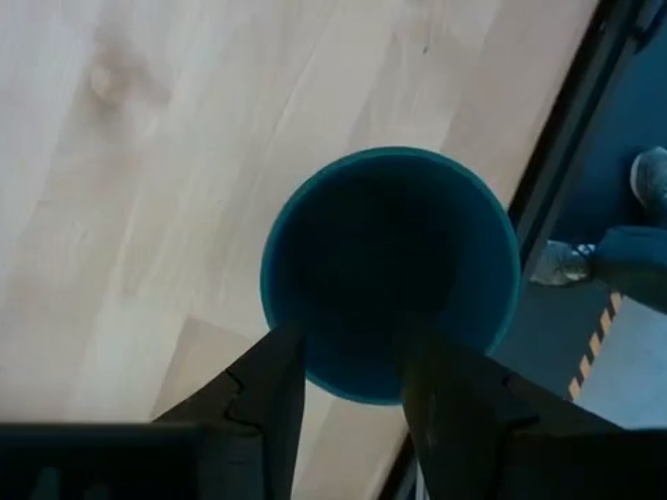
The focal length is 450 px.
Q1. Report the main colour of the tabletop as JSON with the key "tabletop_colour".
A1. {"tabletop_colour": "light brown"}

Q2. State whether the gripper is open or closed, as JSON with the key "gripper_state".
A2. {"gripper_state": "open"}

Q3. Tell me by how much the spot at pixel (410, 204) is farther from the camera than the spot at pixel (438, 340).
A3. 11.7 centimeters

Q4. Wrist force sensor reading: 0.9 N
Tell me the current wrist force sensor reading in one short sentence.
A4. The wrist force sensor reads 0.9 N.

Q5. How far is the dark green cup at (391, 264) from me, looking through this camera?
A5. 21.7 centimeters

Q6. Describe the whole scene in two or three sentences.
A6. A round, dark teal container is seen from above on a pale wooden surface, with two black gripper fingers reaching toward it from the bottom of the view. Beyond the dark edge of the table on the right, a person's shoes are visible on the floor. A strip of black and orange hazard tape runs along the floor nearby.

